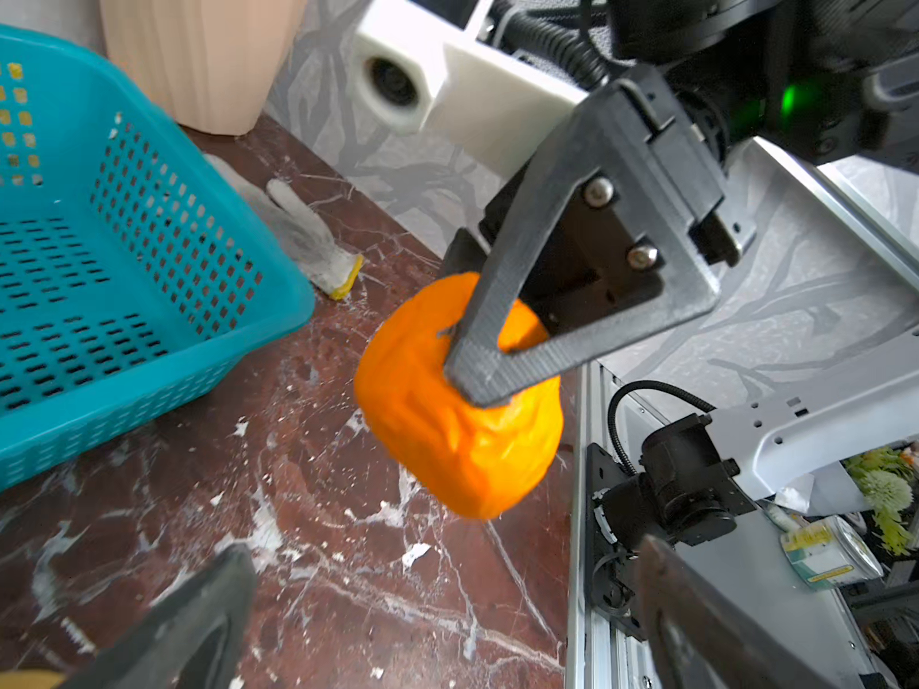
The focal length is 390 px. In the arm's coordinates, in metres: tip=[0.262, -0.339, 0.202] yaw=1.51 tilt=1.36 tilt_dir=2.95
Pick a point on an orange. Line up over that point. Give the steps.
Orange: pixel (477, 455)
Going straight down, the gripper lands: below the picture
Error right in the picture ≈ 0.002 m
Error up in the picture ≈ 0.020 m
Picture right, in the arm's axes = (cos(yaw), sin(yaw)) = (cos(1.51), sin(1.51)) = (0.061, 0.998)
Picture up, in the arm's axes = (-sin(yaw), cos(yaw)) = (-0.998, 0.061)
Move = error right × picture right + error up × picture up = 0.002 × (0.061, 0.998) + 0.020 × (-0.998, 0.061) = (-0.020, 0.003) m
Goal = tip + move = (0.262, -0.339) + (-0.020, 0.003) = (0.242, -0.336) m
Length of the move = √((-0.020)² + 0.003²) = 0.02022 m
Already lined up (within 0.02 m)? 0.02022 ≥ 0.02, so no
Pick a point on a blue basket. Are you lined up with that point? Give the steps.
Blue basket: pixel (95, 278)
Going straight down, the gripper lands: below the picture
Error right in the picture ≈ -0.193 m
Error up in the picture ≈ 0.206 m
Picture right, in the arm's axes = (cos(yaw), sin(yaw)) = (cos(1.51), sin(1.51)) = (0.061, 0.998)
Picture up, in the arm's axes = (-sin(yaw), cos(yaw)) = (-0.998, 0.061)
Move = error right × picture right + error up × picture up = -0.193 × (0.061, 0.998) + 0.206 × (-0.998, 0.061) = (-0.217, -0.180) m
Goal = tip + move = (0.262, -0.339) + (-0.217, -0.180) = (0.045, -0.519) m
Length of the move = √((-0.217)² + (-0.180)²) = 0.282 m
Lined up (within 0.02 m)? 0.282 ≥ 0.02, so no
